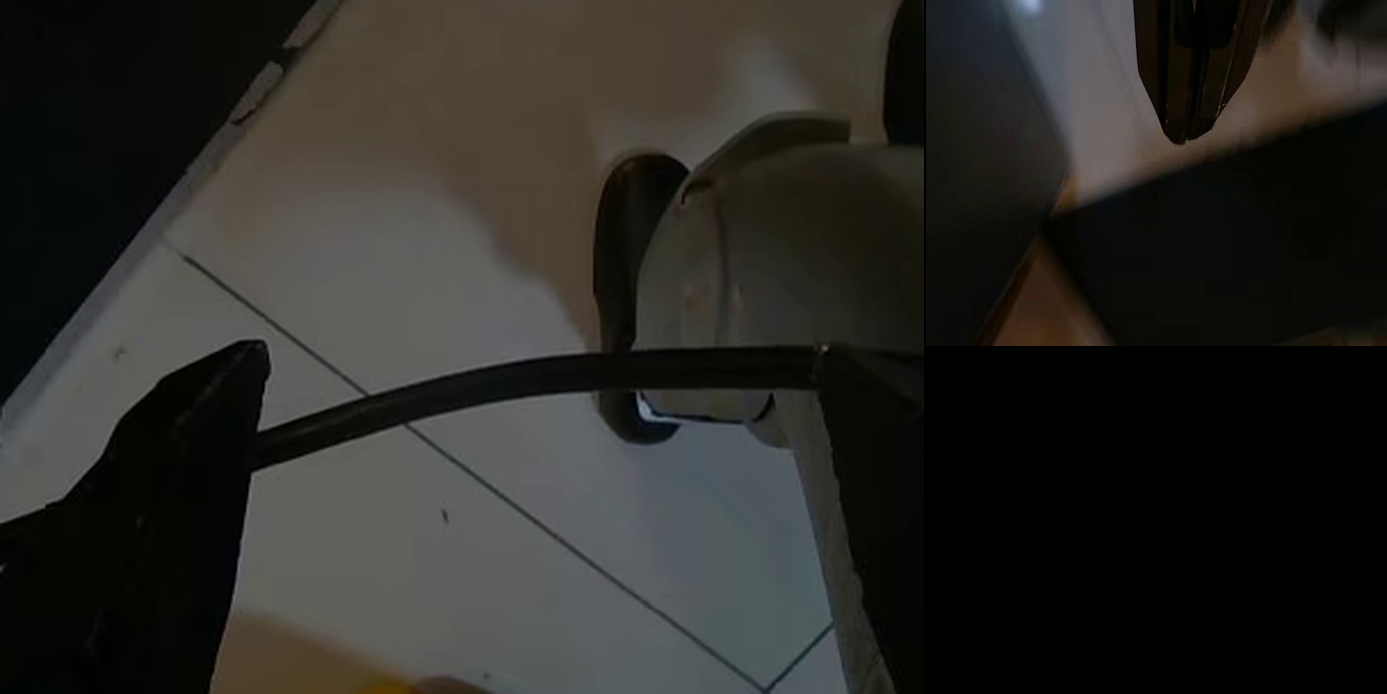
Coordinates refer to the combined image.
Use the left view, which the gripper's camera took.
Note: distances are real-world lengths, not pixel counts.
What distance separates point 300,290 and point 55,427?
191 mm

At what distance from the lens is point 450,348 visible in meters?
0.615

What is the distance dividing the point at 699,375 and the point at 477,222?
46.5 cm

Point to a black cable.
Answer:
[505,383]

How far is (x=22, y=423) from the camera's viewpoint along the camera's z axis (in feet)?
2.036

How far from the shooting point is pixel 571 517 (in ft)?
2.135

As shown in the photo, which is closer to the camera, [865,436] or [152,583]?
[152,583]

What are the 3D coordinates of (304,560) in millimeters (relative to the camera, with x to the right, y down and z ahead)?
(-110, 147, 652)

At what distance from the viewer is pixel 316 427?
0.506 feet

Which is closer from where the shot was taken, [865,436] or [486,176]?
[865,436]

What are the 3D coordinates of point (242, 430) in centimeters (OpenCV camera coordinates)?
(-2.4, 0.9, 10.3)

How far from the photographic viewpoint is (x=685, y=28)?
22.29 inches

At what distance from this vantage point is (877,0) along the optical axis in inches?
22.34

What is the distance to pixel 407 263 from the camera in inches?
23.57

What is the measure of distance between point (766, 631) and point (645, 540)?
0.122 metres

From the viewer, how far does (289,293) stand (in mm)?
603

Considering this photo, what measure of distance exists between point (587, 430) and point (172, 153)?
0.328 m

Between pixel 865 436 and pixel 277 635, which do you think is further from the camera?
pixel 277 635
